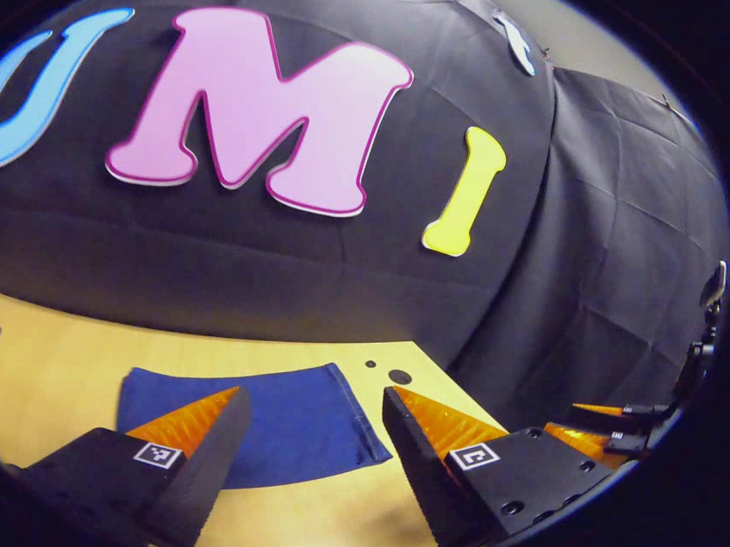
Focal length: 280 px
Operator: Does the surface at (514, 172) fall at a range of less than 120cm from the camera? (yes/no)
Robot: Yes
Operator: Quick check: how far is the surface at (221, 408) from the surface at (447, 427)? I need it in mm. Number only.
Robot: 104
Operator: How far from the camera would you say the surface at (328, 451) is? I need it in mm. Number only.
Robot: 325
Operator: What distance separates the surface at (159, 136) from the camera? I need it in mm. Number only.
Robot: 214
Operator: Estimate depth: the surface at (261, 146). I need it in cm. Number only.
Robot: 28.6
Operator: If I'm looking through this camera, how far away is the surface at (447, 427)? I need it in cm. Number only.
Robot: 9.7
